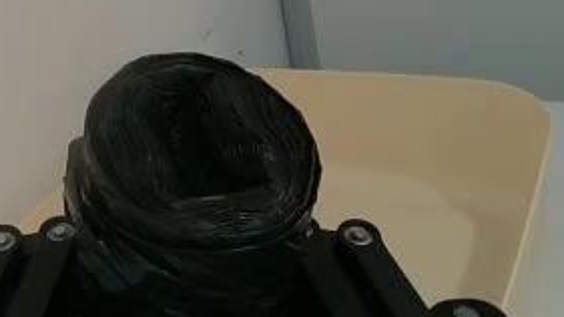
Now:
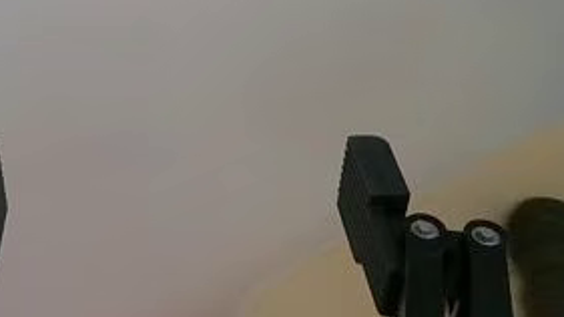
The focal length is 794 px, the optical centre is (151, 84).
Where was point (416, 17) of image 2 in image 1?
out of view
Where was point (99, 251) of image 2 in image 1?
out of view
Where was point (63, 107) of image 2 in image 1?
out of view
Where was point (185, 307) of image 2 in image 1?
out of view
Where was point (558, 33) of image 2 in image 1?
out of view
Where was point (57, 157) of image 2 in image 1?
out of view
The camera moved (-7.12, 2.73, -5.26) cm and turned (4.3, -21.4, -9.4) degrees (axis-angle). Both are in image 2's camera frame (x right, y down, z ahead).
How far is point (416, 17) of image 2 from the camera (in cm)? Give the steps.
Match in image 1: out of view, so can't triangulate
Estimated depth ~ 55.2 cm
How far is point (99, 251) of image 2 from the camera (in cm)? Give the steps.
Match in image 1: out of view, so can't triangulate
Estimated depth ~ 44.6 cm
